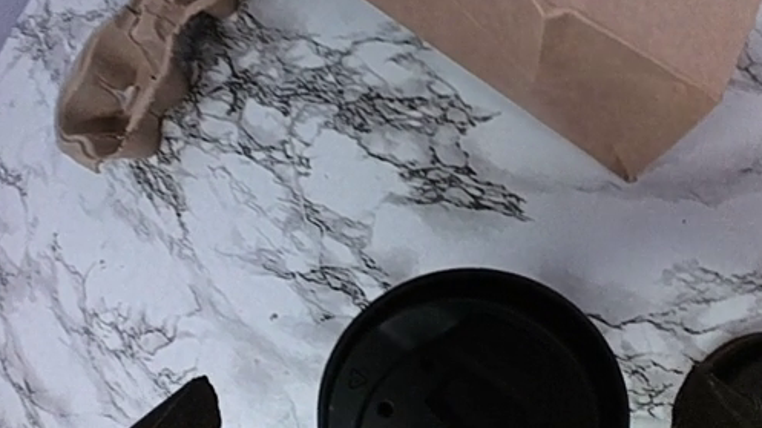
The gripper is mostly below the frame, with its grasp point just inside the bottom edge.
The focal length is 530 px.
(1) how far left or right do the fingers have to go to be in line with the black lid at (474, 401)
Answer in inches.
Solution: 0.3 inches right
(2) In the approach direction, what's the distance between the fingertips and the black lid at (474, 401)? Answer in inches.
Solution: 0.8 inches
